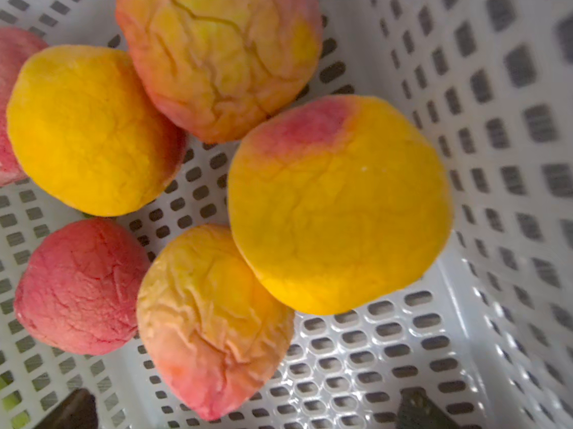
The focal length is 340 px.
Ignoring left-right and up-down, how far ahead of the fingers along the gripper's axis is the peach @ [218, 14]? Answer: about 3.9 centimetres
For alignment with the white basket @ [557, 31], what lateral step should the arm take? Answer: right 4.4 centimetres
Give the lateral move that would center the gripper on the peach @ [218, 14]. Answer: left 1.1 centimetres
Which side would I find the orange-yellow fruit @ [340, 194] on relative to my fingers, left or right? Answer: right
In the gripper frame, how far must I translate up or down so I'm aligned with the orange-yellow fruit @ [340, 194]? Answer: up 5.3 centimetres
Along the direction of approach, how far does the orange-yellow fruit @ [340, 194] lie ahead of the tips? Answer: about 1.7 centimetres
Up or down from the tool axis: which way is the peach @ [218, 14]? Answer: up
